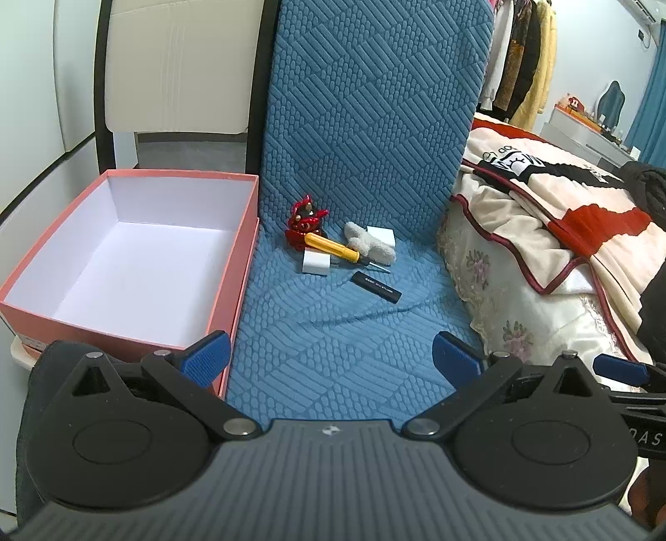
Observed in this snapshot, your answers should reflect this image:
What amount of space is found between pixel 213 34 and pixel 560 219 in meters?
0.638

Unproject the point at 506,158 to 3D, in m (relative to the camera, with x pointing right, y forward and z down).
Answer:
(0.366, 0.571, -0.224)

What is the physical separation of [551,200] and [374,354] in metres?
0.415

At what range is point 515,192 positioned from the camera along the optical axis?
0.471 meters

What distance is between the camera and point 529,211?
45.0 centimetres

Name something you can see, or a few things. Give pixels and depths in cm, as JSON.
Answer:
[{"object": "blue quilted seat", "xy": [333, 333], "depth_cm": 43.3}, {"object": "empty pink box", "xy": [124, 257], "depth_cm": 46.3}, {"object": "grey plush toy", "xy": [369, 245], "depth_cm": 55.0}, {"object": "yellow screwdriver", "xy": [333, 248], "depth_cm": 51.5}, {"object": "white charger cube", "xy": [316, 261], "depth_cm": 50.6}, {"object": "black stick", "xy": [377, 286], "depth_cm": 50.8}]

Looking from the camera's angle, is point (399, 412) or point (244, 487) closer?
point (244, 487)

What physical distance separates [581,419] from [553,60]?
2.001 meters

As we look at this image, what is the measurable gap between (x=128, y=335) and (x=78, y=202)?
24.3cm

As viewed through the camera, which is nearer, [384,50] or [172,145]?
[384,50]

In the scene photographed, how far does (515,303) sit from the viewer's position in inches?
15.26

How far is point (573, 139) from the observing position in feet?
5.531

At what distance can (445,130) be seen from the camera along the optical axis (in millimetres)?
498

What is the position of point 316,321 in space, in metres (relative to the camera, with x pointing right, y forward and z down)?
(-0.025, 0.441, 0.083)

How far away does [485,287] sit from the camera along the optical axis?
0.462 m

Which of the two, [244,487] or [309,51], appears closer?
[244,487]

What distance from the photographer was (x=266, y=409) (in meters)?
0.333

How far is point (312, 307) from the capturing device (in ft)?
1.525
